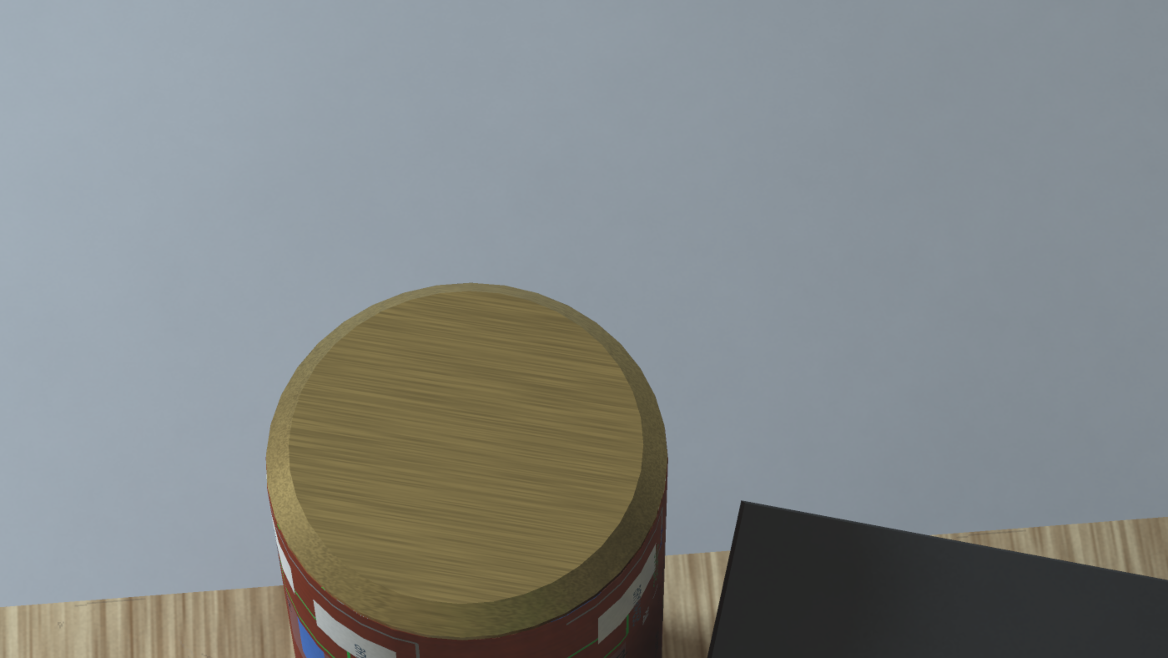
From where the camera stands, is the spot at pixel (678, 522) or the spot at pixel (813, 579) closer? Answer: spot at pixel (813, 579)
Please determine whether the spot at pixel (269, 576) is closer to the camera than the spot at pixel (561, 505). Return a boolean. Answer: False
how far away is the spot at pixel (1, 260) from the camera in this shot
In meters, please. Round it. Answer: 0.77
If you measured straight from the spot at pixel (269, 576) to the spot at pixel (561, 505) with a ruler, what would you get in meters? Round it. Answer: 0.14
